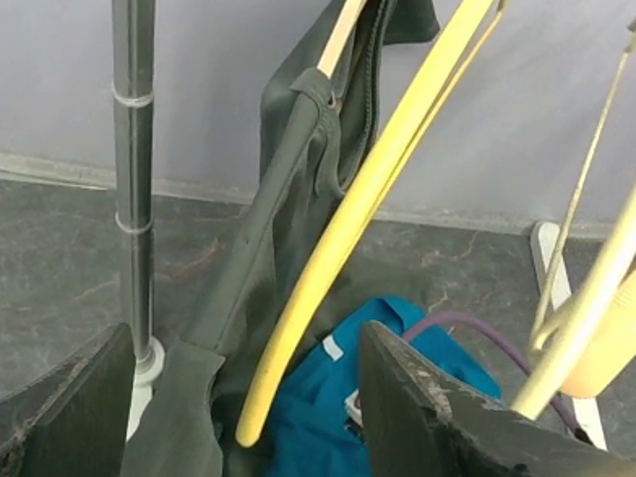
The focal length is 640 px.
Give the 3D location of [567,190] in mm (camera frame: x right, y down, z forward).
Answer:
(303, -58, 811)

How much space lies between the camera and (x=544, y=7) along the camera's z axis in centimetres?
59.7

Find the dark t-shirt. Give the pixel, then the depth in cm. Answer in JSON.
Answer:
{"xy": [292, 166], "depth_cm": 25.1}

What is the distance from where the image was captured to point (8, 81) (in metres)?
0.639

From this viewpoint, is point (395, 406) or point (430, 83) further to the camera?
point (430, 83)

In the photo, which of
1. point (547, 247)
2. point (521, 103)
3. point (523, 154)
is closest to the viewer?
point (521, 103)

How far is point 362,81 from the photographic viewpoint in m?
0.360

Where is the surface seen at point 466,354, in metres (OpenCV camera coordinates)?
(0.158, 0.125, 0.698)

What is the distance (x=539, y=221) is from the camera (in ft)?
2.809

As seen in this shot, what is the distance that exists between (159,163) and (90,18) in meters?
0.197

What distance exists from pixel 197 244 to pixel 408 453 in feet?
2.119

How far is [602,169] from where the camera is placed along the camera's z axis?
0.791 metres

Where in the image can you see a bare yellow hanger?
[414,125]

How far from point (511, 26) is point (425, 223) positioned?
28.8cm

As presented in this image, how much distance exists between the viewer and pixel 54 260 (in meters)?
0.669

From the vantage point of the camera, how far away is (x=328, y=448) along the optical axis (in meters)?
0.548

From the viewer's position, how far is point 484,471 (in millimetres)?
72

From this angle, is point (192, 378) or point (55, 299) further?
point (55, 299)

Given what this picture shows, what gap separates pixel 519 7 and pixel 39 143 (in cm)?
52.8
